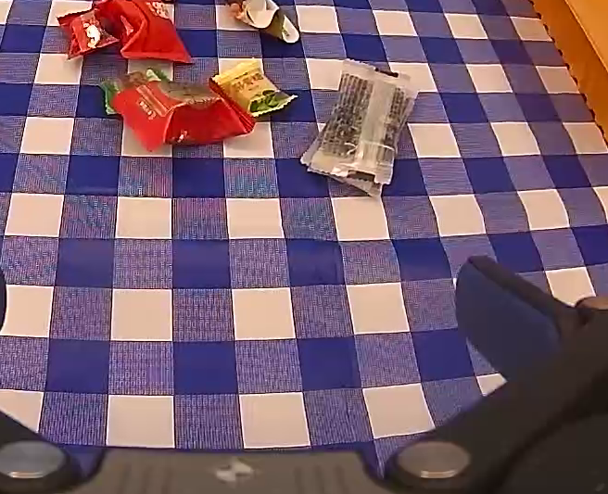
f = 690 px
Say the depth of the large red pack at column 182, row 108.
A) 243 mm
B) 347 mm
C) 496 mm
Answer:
B
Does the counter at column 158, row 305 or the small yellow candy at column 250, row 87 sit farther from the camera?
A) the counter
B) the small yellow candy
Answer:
B
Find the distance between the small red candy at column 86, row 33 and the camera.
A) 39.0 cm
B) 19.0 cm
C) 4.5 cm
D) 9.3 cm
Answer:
A
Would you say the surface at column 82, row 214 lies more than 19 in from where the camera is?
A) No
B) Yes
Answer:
A
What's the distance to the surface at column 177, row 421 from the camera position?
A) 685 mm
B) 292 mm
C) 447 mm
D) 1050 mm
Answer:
B
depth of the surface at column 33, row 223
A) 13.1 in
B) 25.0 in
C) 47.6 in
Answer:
A
